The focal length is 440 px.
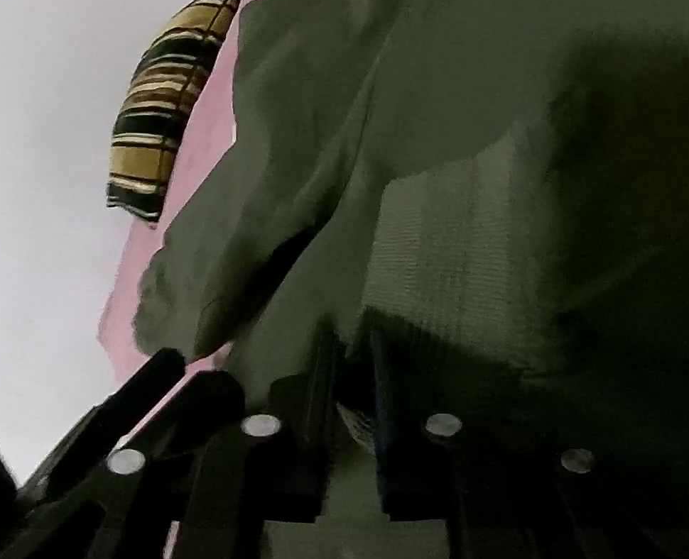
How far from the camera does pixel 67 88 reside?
75.2 centimetres

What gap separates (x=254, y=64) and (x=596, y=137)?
7.47 inches

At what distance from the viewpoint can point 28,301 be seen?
80.7 cm

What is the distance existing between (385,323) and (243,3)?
0.561 meters

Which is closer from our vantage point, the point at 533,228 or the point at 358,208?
the point at 533,228

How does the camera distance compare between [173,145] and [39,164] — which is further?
[39,164]

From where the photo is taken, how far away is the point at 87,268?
2.880 ft

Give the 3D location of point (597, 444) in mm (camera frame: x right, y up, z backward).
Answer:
(52, -36, -76)

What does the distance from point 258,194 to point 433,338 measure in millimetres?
123

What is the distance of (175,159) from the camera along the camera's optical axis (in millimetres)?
574

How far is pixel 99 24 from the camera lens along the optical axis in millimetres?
747

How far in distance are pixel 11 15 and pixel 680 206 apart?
3.684 feet

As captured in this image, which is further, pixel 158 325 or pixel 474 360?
pixel 158 325

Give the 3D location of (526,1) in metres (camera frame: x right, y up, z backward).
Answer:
(0.058, 0.086, -0.108)

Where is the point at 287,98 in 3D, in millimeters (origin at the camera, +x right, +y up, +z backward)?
(-29, 89, -202)

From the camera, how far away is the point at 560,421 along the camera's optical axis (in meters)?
0.084

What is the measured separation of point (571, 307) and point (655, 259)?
0.021 m

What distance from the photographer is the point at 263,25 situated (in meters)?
0.217

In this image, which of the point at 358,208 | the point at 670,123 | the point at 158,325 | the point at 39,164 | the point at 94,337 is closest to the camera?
the point at 670,123

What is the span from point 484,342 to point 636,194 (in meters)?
0.049

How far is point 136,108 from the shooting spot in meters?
0.592

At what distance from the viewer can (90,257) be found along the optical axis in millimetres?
876

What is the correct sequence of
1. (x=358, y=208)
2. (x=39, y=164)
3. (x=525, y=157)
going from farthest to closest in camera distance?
(x=39, y=164)
(x=358, y=208)
(x=525, y=157)
